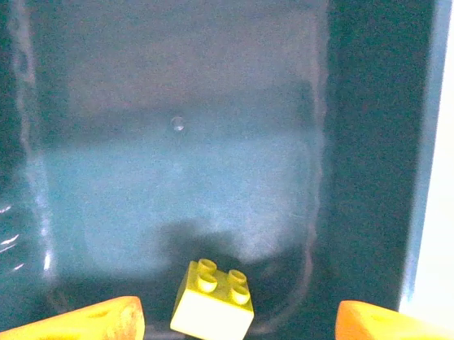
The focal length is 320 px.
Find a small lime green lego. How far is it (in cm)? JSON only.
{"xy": [212, 303], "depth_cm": 13.6}
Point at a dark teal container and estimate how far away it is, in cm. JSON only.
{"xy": [373, 163], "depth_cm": 11.9}
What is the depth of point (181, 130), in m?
0.152
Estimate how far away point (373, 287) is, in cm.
11.9
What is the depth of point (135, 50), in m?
0.143
